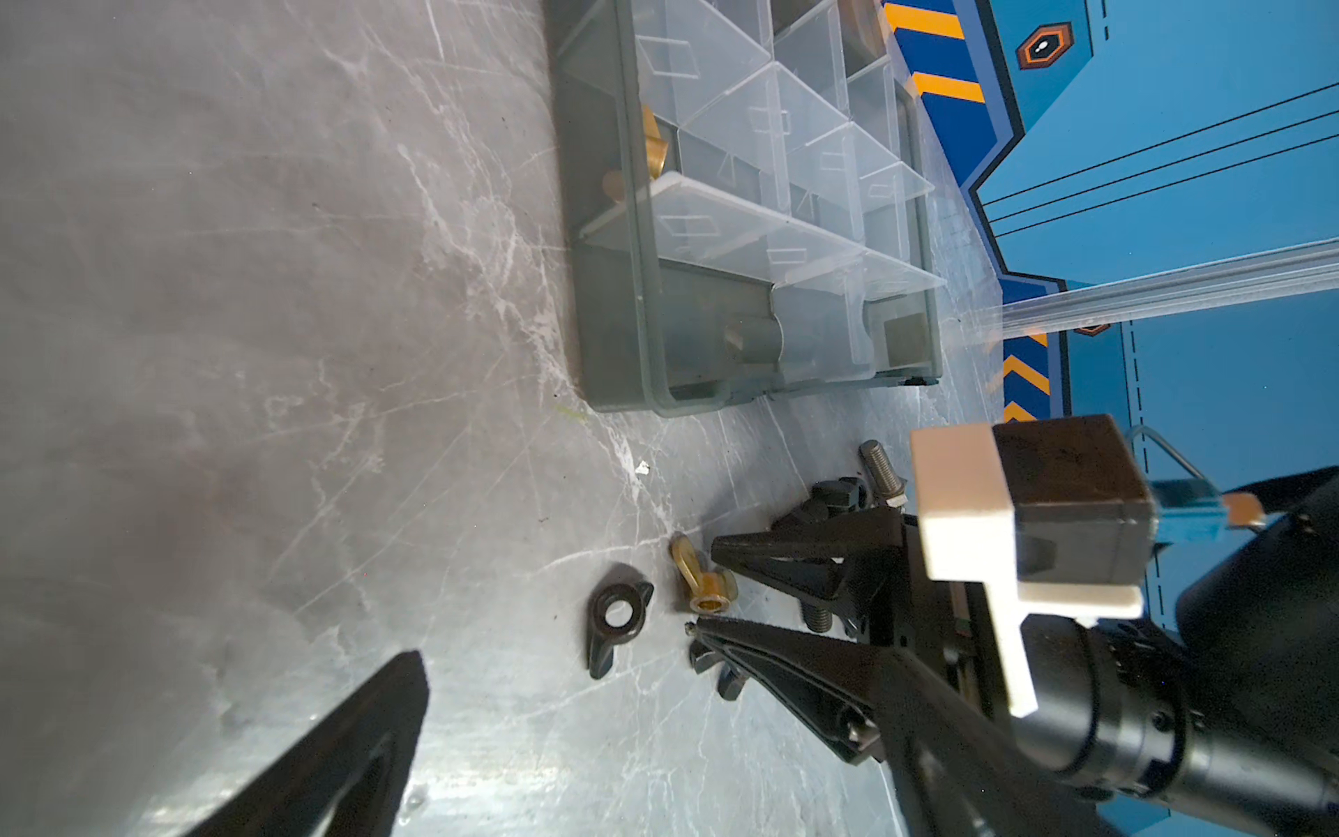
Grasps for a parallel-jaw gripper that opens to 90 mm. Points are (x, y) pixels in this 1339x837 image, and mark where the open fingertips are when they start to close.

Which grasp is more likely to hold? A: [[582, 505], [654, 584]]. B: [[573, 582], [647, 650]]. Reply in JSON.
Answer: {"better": "B", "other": "slips"}

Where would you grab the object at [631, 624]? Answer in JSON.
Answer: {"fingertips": [[585, 585], [640, 646]]}

